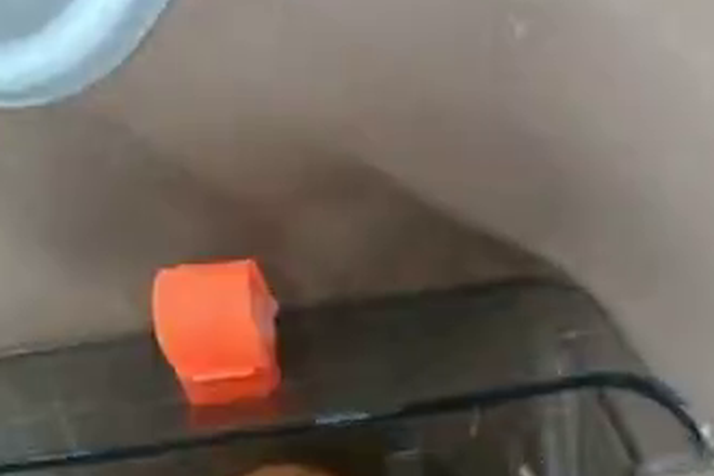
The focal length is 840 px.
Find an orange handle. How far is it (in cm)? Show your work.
Pixel: (215, 327)
Edges: (209, 261), (224, 403)
Size in the image = sqrt((224 - 209)^2 + (403 - 261)^2) = 143 px
Real size: about 2.1 cm
Depth = focal length * real size / size in the image = 840 * 2.1 / 143 = 12.3 cm
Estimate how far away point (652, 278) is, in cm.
14.6
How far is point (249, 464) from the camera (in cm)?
16.2
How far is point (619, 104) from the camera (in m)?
0.134
